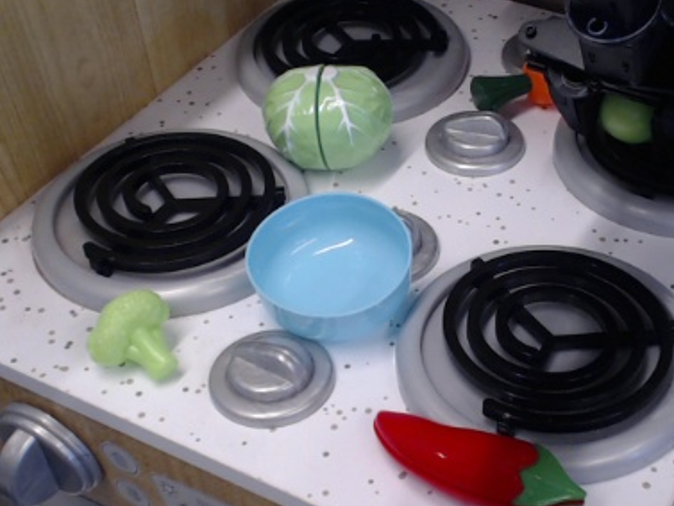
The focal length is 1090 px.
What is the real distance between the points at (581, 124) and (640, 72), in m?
0.08
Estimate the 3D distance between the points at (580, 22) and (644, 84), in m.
0.05
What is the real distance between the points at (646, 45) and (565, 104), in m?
0.07
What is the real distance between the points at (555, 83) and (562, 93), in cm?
0.8
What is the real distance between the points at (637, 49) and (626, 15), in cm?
2.7
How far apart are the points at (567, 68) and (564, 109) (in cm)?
2.8
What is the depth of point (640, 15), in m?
0.45
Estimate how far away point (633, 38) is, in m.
0.45
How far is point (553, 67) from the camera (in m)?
0.52
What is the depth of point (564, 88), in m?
0.52
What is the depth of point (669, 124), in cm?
50.4
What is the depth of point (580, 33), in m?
0.46
